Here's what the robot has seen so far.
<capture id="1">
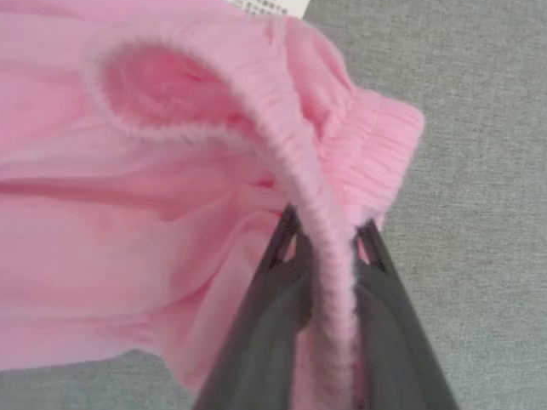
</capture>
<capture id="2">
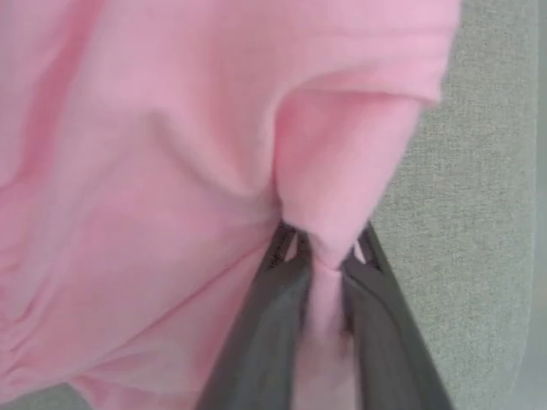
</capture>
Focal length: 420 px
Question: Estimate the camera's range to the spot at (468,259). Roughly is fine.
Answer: 19 centimetres.

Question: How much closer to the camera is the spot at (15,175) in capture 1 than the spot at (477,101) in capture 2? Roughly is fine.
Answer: 6 centimetres.

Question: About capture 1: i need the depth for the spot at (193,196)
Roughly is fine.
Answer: 14 centimetres.

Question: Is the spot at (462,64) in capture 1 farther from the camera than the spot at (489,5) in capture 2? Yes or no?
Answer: No.

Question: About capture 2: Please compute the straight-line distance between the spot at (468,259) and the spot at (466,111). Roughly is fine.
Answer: 7 centimetres.

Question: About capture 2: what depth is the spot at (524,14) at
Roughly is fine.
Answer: 19 centimetres.

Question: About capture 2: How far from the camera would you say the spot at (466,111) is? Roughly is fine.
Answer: 18 centimetres.

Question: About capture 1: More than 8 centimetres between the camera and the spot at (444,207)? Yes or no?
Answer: Yes.

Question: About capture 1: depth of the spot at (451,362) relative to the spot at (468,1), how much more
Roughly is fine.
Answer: 4 centimetres.

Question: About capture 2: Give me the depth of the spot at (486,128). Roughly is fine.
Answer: 19 centimetres.

